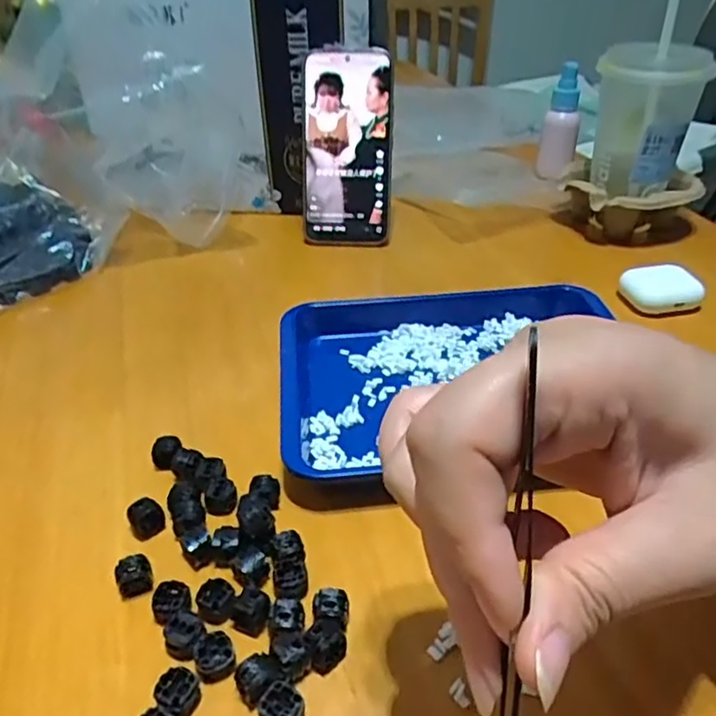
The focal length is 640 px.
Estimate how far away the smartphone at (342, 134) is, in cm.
53.6
